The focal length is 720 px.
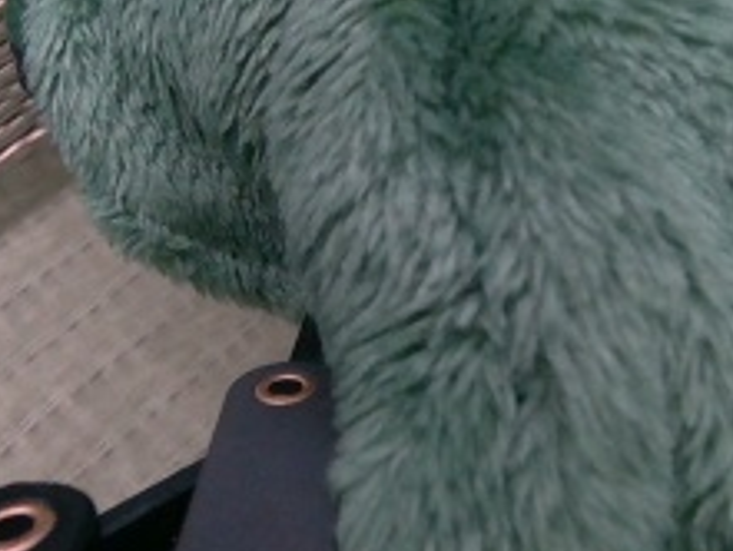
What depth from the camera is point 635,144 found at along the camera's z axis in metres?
0.063

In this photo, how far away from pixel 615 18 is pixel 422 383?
0.125ft

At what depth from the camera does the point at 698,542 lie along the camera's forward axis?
63 mm

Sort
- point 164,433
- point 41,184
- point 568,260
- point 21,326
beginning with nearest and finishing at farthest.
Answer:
point 568,260, point 164,433, point 21,326, point 41,184

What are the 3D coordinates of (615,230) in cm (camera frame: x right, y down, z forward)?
(2.2, -0.4, 6.1)

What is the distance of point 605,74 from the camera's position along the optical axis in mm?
63

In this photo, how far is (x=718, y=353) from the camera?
62 millimetres

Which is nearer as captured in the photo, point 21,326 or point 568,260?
point 568,260

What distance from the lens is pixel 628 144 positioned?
6.3 cm

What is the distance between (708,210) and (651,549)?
3.0cm

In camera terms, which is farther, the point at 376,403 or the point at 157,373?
the point at 157,373

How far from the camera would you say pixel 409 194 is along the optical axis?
6.5cm

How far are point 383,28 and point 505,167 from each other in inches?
0.69

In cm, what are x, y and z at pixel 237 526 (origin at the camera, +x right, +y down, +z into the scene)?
(-1.1, 2.1, 6.4)

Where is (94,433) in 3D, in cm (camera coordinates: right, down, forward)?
(-10.0, 5.8, 28.4)

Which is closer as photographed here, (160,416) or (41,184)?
(160,416)

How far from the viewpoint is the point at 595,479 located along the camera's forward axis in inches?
2.36

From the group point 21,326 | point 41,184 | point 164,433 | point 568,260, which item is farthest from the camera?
point 41,184

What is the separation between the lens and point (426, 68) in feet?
0.214

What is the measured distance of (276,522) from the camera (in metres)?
0.064

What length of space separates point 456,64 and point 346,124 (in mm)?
12

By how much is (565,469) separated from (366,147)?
0.033 metres
